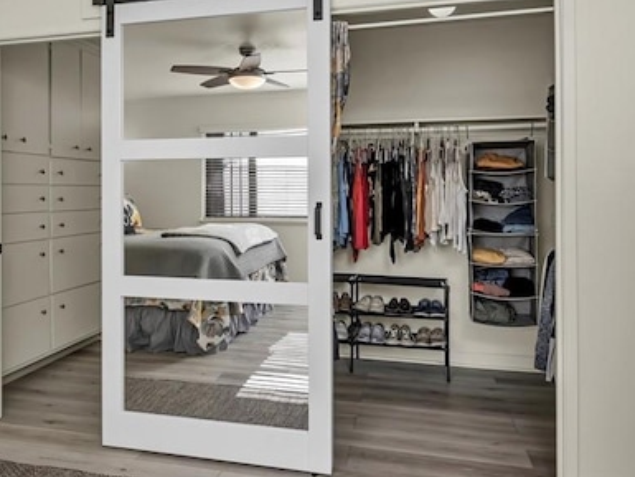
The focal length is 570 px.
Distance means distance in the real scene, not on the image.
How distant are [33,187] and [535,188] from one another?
3540mm

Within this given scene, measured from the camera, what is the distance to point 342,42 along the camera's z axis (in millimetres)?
2668

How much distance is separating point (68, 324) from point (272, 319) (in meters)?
2.42

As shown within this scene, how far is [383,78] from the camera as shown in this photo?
443 cm

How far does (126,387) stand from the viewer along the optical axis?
280 centimetres

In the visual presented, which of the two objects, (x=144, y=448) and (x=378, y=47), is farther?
(x=378, y=47)

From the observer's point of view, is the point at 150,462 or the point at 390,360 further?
the point at 390,360

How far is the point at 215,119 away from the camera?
106 inches

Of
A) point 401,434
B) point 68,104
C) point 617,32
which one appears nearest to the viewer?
point 617,32

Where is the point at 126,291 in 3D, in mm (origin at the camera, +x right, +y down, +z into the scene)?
(-967, 266, 2786)

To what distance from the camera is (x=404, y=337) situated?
4.33 meters

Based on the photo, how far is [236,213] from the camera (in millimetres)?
2656

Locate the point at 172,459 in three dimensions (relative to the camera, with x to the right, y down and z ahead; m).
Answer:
(-0.71, 1.07, 2.68)

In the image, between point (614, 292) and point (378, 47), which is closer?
point (614, 292)

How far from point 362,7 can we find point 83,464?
247 centimetres

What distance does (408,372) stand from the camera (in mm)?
4211

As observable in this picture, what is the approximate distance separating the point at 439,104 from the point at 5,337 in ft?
11.4

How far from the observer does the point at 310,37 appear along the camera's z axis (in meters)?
2.61

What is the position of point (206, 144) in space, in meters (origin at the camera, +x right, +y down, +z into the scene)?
(-0.53, -0.45, 2.69)

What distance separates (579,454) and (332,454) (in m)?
1.03

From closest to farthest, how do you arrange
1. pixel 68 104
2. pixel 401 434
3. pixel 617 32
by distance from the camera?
pixel 617 32 → pixel 401 434 → pixel 68 104

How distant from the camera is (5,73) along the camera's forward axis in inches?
141

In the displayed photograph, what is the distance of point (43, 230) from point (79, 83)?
4.17ft
